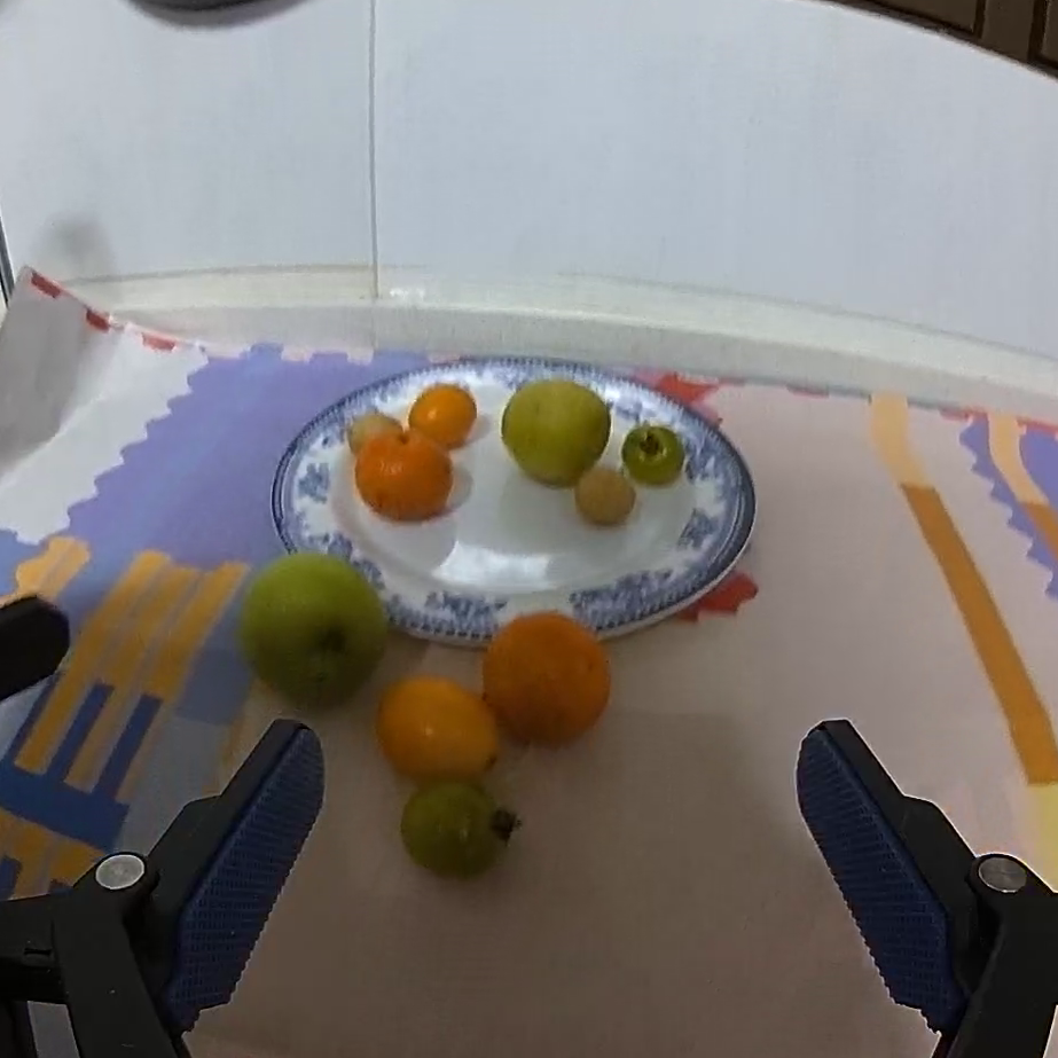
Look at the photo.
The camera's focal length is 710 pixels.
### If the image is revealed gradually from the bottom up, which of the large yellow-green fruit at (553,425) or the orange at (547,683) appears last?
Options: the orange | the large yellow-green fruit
the large yellow-green fruit

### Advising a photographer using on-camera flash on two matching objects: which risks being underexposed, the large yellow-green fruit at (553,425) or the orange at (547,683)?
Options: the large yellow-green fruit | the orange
the large yellow-green fruit

